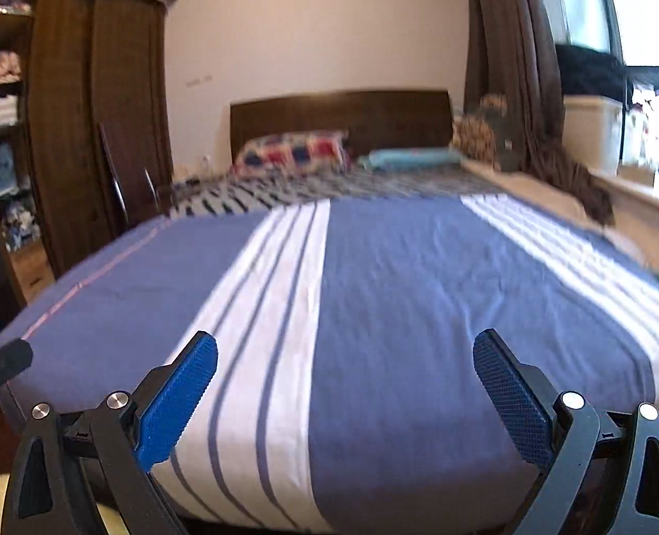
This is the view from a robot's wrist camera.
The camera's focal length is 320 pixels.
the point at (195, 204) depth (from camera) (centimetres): 129.0
